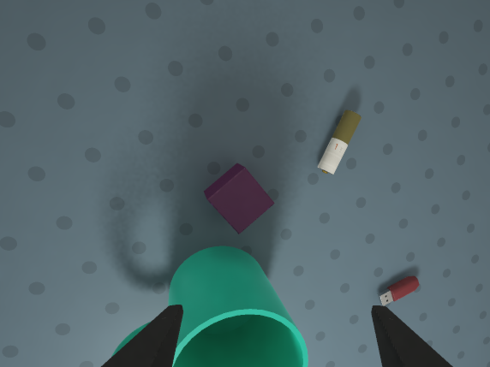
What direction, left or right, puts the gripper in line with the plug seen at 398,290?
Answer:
right
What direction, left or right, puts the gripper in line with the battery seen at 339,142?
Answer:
right
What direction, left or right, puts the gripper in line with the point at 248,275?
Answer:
left
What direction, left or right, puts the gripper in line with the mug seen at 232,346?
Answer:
left
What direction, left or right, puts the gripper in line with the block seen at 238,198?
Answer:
left
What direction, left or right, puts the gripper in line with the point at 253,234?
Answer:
left
